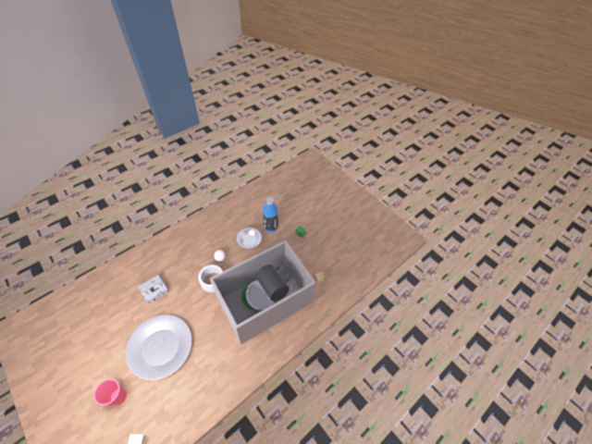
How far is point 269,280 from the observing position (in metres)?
1.162

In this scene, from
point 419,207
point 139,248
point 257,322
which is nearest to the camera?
point 257,322

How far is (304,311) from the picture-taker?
1256 mm

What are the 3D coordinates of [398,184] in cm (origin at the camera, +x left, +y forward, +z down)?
(-84.8, 278.4, -31.1)

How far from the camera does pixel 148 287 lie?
125.8 cm

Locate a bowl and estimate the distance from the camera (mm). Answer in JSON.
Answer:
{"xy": [249, 238], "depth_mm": 1433}

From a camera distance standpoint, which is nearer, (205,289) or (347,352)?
(205,289)

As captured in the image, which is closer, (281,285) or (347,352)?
(281,285)

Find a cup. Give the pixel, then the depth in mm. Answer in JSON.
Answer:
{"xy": [109, 393], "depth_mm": 1056}

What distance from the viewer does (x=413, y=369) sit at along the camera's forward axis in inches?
76.16

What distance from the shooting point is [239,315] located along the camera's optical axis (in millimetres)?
1234

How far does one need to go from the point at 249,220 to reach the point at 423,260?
143.4cm

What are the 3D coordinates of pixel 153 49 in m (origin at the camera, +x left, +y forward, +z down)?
(1.043, 2.450, -1.259)

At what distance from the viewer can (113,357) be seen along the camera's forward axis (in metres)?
1.137

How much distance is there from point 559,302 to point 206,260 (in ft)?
7.515

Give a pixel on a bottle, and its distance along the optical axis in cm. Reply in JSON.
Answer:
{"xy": [270, 215], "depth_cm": 136.0}

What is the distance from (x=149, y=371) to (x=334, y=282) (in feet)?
2.358

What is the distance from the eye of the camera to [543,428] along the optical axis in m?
1.782

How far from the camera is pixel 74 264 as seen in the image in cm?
225.3

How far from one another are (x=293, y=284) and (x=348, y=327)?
913mm
